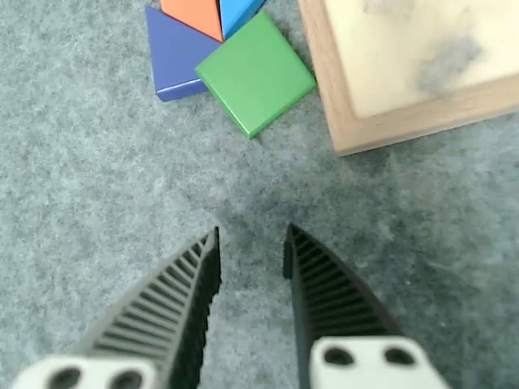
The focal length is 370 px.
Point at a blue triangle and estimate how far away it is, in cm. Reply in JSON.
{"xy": [179, 48], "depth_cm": 16.0}
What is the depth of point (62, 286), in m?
0.17
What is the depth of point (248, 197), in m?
0.15
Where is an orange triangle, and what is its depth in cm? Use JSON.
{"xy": [199, 14], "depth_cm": 16.1}
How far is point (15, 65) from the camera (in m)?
0.19
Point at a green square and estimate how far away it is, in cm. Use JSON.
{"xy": [255, 73], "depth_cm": 14.3}
